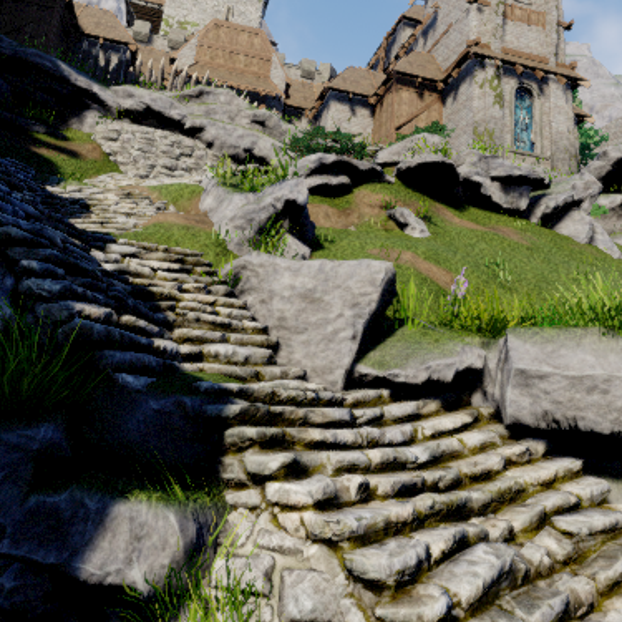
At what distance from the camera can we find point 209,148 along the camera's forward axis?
19.7 m

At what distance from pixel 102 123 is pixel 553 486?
711 inches

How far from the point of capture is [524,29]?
27.7 m

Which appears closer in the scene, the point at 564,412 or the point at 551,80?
the point at 564,412

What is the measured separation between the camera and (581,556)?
503 cm

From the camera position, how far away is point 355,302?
6.98 m

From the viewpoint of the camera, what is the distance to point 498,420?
6.87 m

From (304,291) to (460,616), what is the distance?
4605 millimetres

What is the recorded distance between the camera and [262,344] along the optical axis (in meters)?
7.04

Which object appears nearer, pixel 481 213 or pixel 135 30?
pixel 481 213

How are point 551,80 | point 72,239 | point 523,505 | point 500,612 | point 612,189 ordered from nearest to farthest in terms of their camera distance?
point 500,612
point 523,505
point 72,239
point 612,189
point 551,80

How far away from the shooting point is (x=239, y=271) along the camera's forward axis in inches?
331

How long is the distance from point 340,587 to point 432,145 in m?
14.1

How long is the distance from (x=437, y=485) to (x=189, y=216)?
23.6 ft

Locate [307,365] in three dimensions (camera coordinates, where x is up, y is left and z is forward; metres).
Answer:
(-0.65, 0.05, 6.92)

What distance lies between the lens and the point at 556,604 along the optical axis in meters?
3.96

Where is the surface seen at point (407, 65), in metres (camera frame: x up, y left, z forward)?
(14.15, -5.53, 28.93)

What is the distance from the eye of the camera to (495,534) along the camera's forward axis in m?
4.85

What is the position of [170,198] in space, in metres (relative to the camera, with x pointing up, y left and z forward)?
(2.56, 3.17, 11.56)

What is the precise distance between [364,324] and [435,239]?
7019 millimetres

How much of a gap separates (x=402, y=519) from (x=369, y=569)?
0.78 meters

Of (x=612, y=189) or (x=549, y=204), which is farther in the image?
(x=612, y=189)

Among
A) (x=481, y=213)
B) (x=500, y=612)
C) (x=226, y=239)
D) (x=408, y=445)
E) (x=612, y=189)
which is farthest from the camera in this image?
(x=612, y=189)
